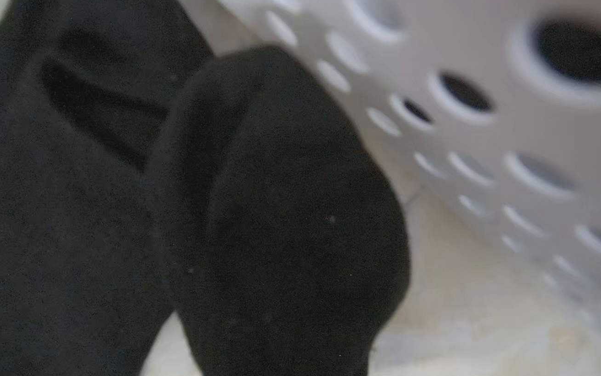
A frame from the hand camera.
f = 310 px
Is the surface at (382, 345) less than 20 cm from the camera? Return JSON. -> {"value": true}
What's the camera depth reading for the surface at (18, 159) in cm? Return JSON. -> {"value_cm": 8}
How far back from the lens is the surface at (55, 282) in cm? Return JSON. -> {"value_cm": 9}
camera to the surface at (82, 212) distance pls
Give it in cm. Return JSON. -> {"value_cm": 9}
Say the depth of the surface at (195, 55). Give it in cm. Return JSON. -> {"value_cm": 9}
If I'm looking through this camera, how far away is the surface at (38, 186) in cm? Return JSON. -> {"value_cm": 8}
